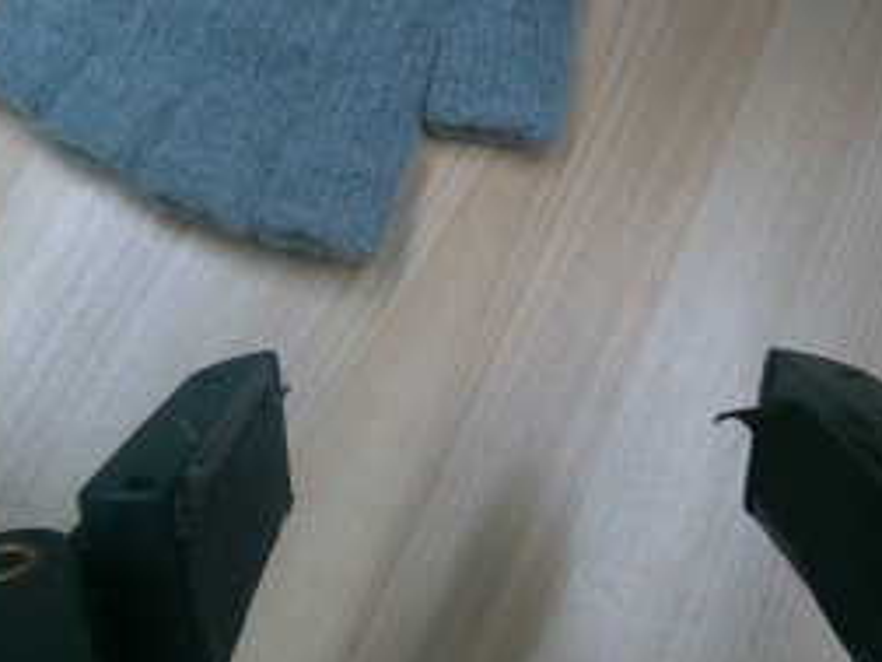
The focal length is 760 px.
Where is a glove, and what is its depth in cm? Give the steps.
Pixel: (253, 106)
Edge pixels: (40, 131), (554, 131)
Size in the image = 554 − 40 = 514 px
Real size ≈ 10.1 cm
Depth = focal length × real size ÷ size in the image = 760 × 10.1 ÷ 514 = 14.9 cm
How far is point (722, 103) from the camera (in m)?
0.173
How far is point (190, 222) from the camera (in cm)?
15.1
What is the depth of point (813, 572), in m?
0.092
